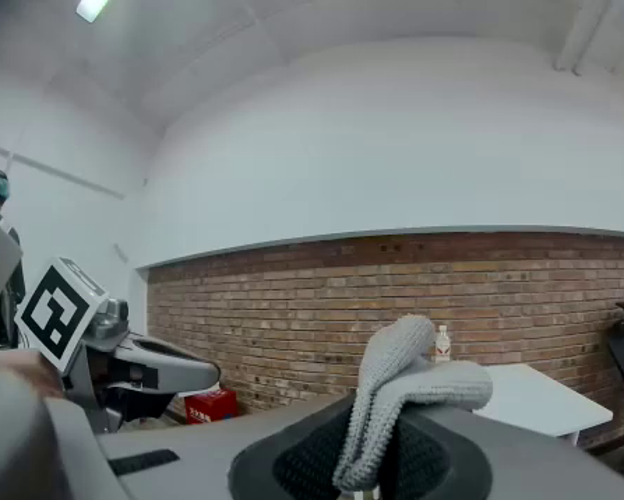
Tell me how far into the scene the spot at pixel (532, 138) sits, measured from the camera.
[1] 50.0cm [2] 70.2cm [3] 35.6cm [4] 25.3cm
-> 2
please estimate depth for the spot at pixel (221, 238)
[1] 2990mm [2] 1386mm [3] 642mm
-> 2
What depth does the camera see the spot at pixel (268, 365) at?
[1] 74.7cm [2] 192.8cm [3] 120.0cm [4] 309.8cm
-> 3
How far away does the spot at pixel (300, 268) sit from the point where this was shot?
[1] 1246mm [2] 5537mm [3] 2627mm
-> 1
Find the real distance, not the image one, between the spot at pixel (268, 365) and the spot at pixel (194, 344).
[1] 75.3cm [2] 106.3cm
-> 1
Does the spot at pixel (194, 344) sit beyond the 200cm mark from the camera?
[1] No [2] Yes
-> 1
